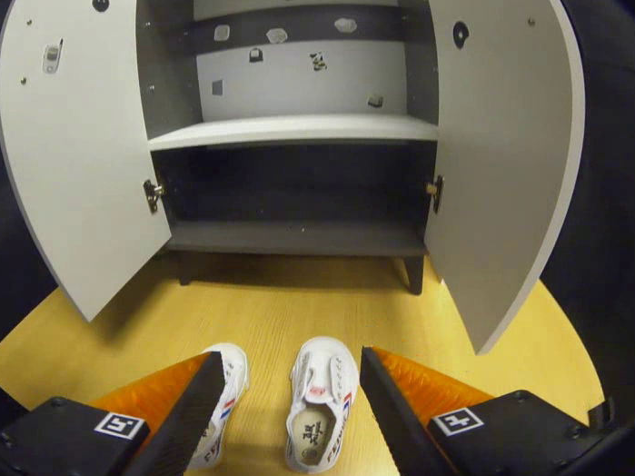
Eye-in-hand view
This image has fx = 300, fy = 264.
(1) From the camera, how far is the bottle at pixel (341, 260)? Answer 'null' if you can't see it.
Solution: null
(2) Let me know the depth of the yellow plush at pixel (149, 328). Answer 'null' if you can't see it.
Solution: null
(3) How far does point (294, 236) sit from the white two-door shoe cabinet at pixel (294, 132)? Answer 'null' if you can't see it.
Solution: roughly 0.207 m
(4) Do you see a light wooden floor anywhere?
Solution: yes
